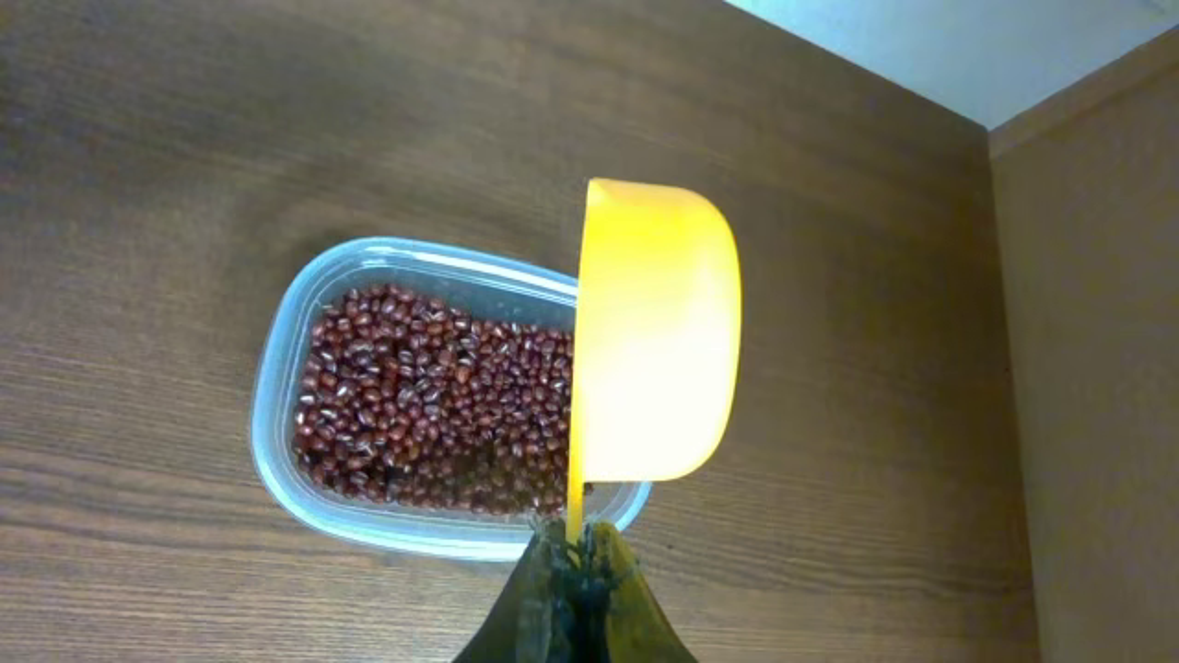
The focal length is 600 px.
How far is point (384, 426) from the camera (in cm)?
25.4
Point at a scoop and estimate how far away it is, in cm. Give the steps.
Pixel: (656, 330)
Endpoints: (577, 360), (735, 368)
Size in pixels = √((735 - 577)² + (368 - 360)²) = 158 px
Actual size ≈ 2.8 cm
Depth = focal length · actual size / size in pixels = 600 · 2.8 / 158 = 10.6 cm
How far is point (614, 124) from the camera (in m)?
0.394
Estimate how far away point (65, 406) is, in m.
0.246
